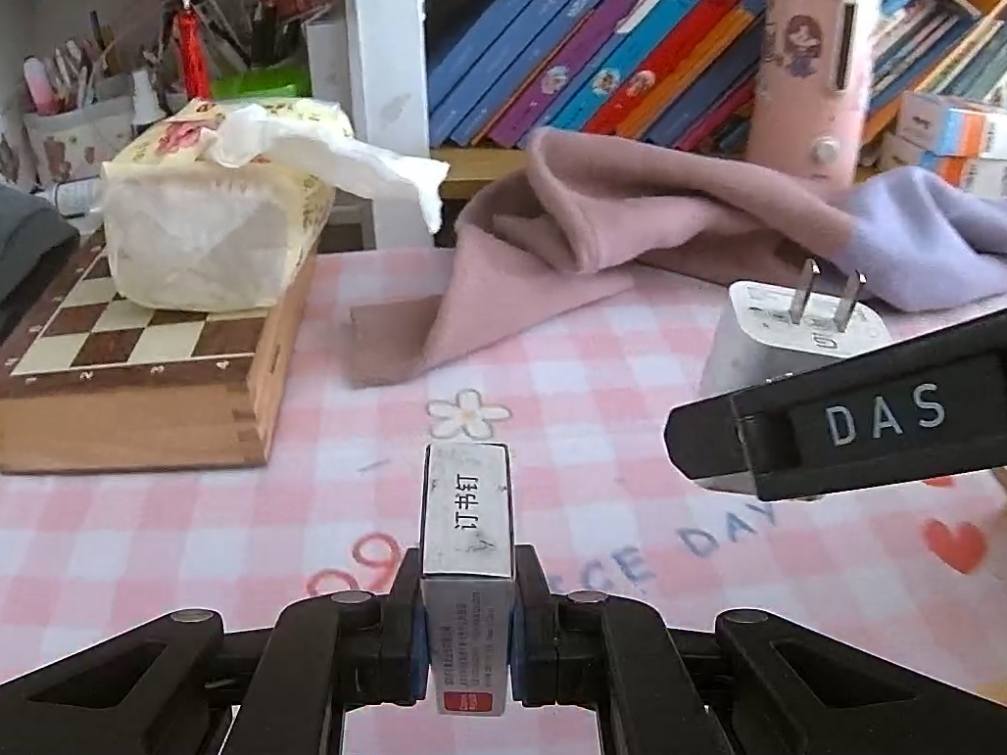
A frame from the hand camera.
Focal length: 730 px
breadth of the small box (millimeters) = 14
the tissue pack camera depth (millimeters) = 301
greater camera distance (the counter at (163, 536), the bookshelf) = bookshelf
